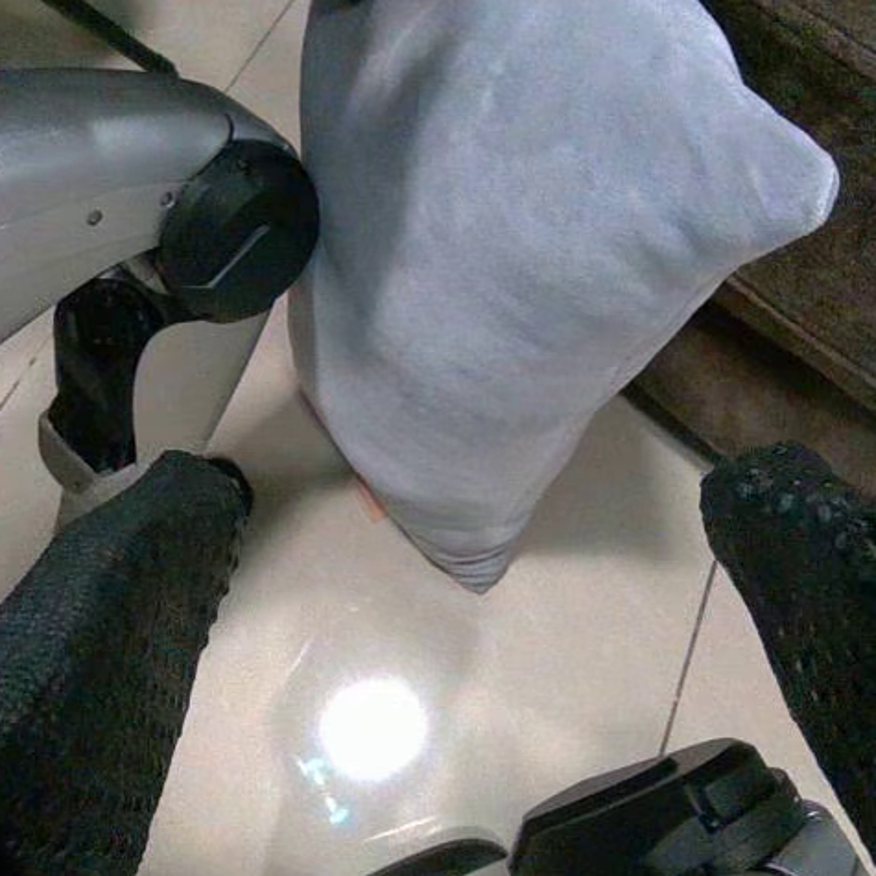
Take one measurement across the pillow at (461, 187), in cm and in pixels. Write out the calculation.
Real size ~ 19.1 cm
Opposite edges: (306, 46), (648, 356)
Size in the image = sqrt((648 - 306)**2 + (356 - 46)**2) = 462 px
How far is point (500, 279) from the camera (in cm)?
27.0
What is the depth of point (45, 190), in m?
0.247
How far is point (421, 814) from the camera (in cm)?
50.2
